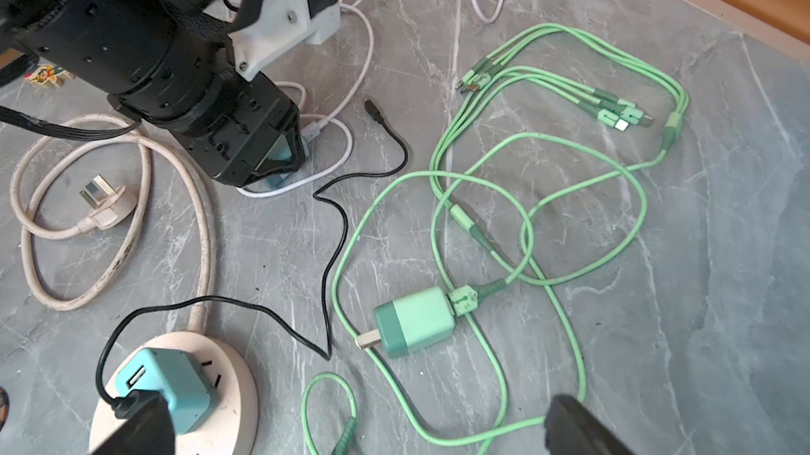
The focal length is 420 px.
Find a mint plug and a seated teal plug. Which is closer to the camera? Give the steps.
Mint plug: at (413, 319), depth ≈ 25.6 cm
Seated teal plug: at (161, 385), depth ≈ 22.6 cm
Comparison: 22.6 < 25.6
Answer: seated teal plug
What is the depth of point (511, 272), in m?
0.29
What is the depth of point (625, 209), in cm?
30.6
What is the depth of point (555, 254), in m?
0.30
